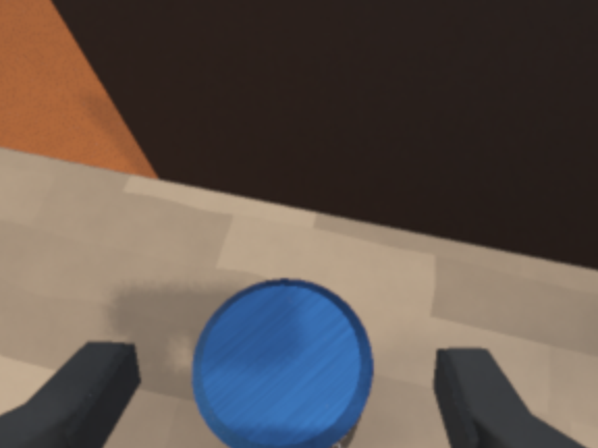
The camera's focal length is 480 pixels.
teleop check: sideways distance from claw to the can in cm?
left by 0.3
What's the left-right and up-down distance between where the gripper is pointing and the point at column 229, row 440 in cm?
left by 1.7 / down by 3.2
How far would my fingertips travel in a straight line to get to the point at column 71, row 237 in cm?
25.3
